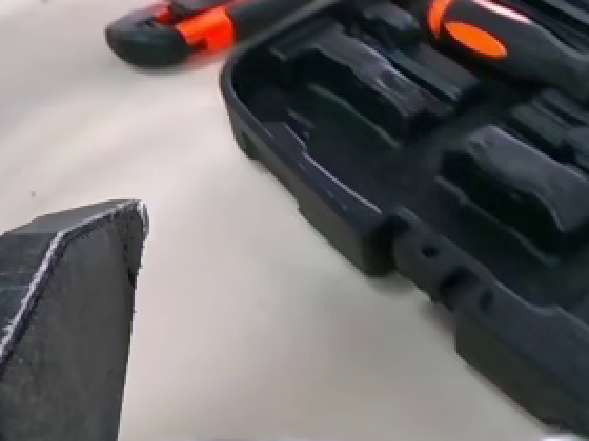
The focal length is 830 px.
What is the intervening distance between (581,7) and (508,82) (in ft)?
0.145

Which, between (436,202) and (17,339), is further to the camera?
(436,202)

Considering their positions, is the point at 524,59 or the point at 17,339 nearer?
the point at 17,339

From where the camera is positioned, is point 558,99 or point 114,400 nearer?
point 114,400

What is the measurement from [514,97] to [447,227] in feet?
0.235

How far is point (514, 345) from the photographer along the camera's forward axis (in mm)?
219

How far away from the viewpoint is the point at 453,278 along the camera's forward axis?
0.769 feet

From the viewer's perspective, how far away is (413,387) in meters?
0.231

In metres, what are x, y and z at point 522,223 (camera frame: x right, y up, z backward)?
(0.073, -0.001, -0.262)

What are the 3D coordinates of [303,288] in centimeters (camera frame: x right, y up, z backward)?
(0.3, -2.1, -25.9)

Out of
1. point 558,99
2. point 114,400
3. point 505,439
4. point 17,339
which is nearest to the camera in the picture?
point 17,339

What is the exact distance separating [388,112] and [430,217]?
0.048 metres

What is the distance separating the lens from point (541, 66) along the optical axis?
0.298 meters

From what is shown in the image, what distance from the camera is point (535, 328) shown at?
0.728ft

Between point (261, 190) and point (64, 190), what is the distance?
0.070m

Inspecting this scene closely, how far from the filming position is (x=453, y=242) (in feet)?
0.853

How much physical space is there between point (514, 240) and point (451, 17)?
10.3 centimetres

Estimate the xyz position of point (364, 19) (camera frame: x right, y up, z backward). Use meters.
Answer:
(0.028, 0.080, -0.330)

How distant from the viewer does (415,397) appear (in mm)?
229

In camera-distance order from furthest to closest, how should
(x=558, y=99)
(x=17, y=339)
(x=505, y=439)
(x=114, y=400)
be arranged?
(x=558, y=99) > (x=505, y=439) > (x=114, y=400) > (x=17, y=339)

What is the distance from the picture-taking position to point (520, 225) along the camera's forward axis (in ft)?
0.859

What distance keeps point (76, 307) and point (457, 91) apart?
24.4 cm

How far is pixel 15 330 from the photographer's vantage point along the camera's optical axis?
0.217 ft
